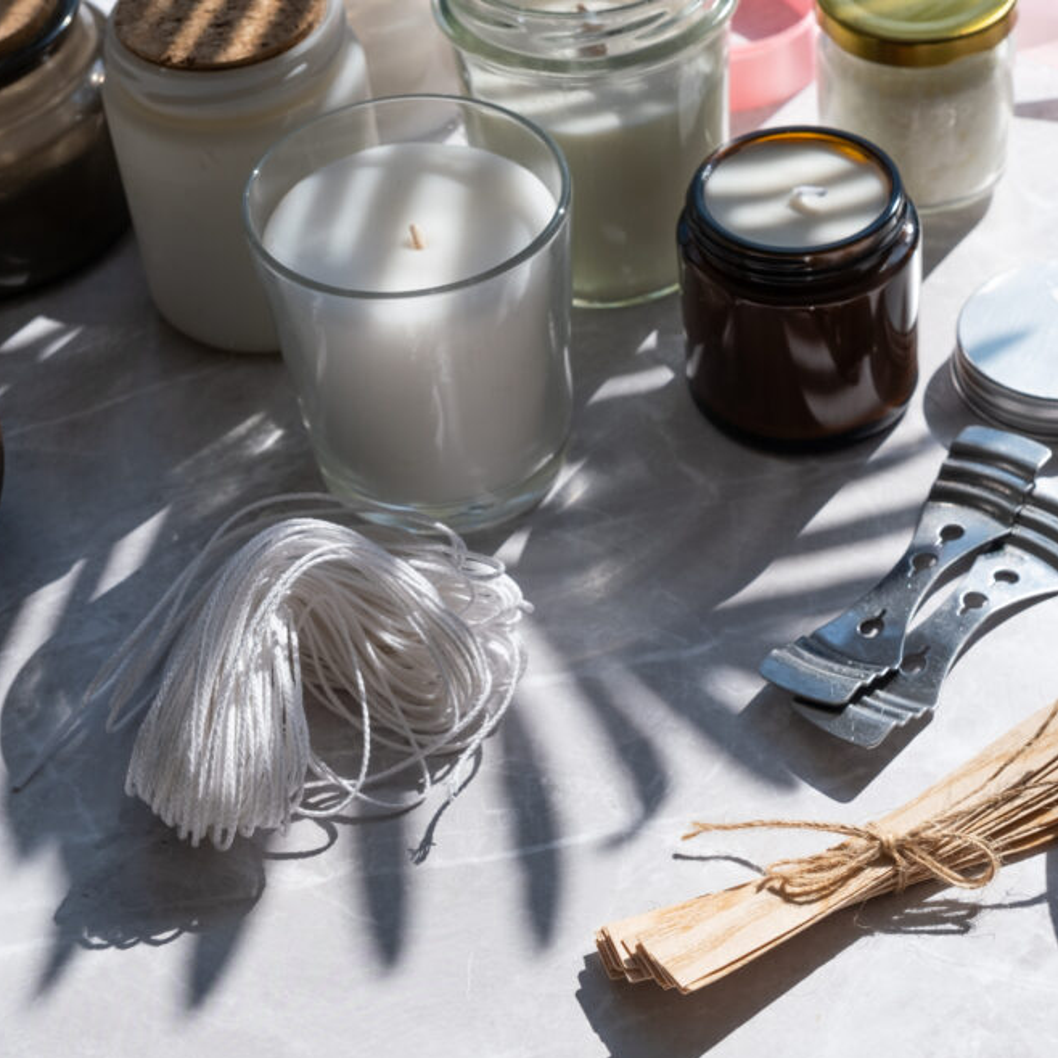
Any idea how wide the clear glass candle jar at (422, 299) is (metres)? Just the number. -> 0.073
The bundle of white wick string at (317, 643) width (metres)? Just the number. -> 0.075
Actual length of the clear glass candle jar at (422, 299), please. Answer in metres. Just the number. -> 0.108
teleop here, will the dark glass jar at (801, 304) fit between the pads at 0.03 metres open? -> No.
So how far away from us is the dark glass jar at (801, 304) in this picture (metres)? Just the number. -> 0.729
